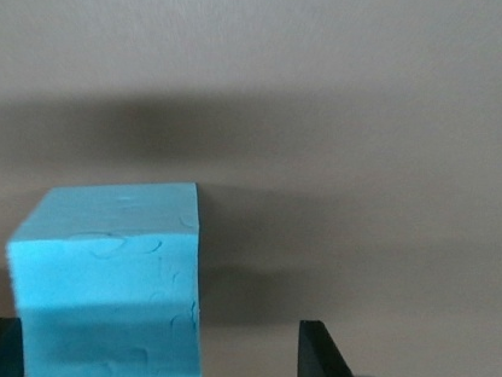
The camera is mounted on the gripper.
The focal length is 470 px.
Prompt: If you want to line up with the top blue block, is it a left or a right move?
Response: Left.

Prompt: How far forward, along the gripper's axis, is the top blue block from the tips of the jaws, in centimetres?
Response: Roughly 1.0 centimeters.

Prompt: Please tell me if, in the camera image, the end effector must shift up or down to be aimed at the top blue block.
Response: Up.

